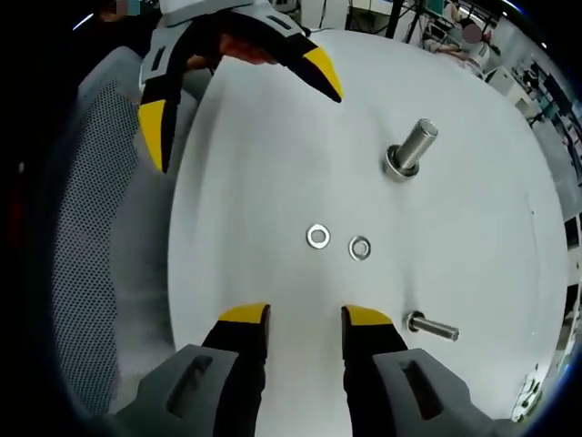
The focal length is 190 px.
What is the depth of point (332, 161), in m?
0.18
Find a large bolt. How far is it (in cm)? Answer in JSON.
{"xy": [416, 322], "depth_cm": 12.1}
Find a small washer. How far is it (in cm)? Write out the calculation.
Position in the image: (318, 228)
Opposite edges: (318, 224), (318, 248)
Apparent size = 248 - 224 = 24 px
Real size ~ 2.0 cm
Distance = focal length * real size / apparent size = 190 * 2.0 / 24 = 15.8 cm
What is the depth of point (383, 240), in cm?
15.5
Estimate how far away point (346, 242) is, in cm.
15.6
